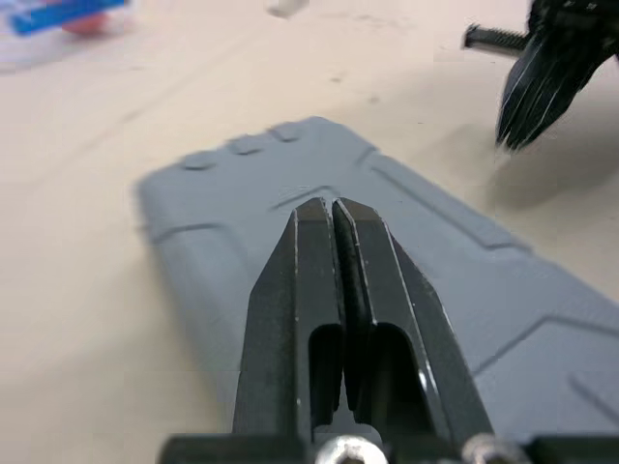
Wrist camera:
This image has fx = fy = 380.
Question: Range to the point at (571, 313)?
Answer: 0.102 m

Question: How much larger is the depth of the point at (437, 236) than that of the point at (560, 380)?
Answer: 0.042 m

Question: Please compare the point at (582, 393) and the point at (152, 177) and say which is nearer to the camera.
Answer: The point at (582, 393)

